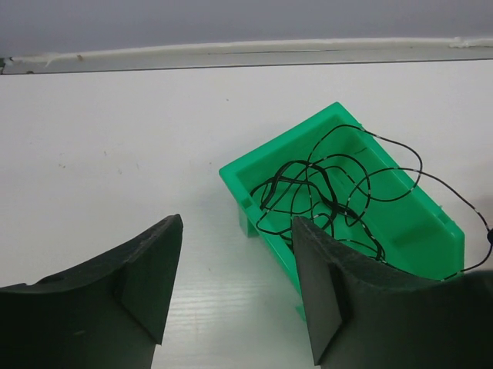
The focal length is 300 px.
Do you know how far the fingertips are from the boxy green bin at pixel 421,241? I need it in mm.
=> 168 millimeters
